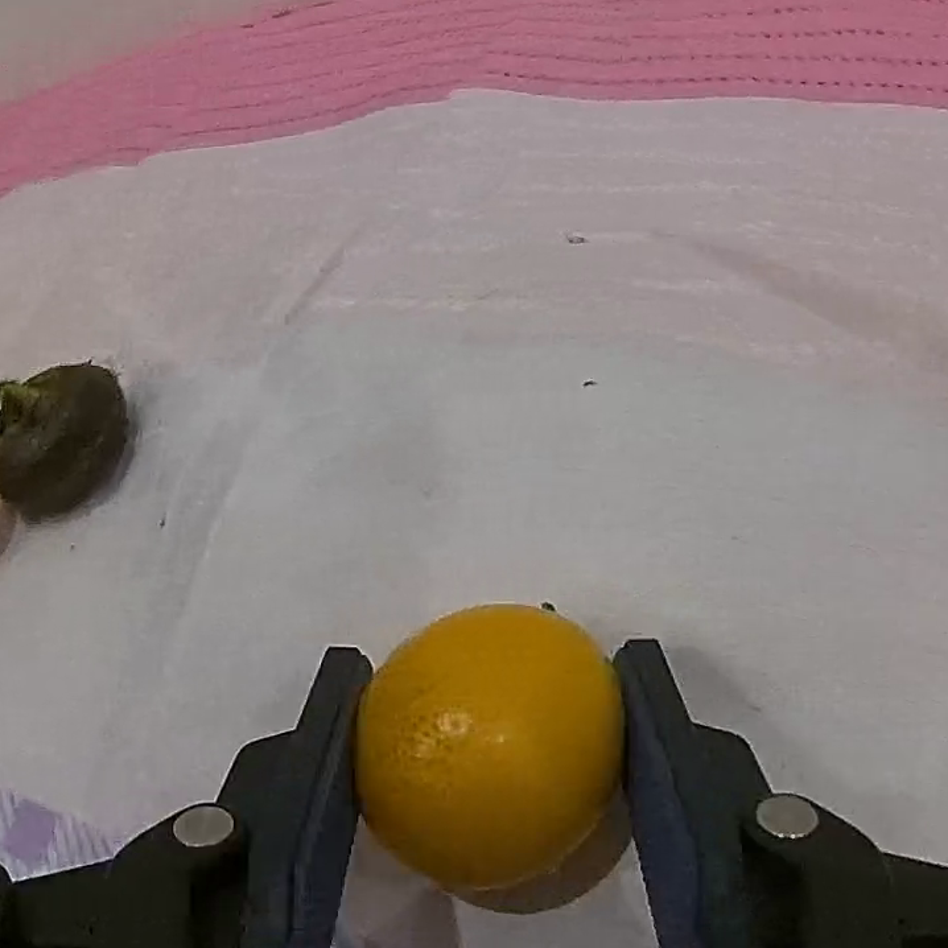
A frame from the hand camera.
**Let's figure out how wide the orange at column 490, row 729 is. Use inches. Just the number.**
1.3

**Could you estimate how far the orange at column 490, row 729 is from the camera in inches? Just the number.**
3.7

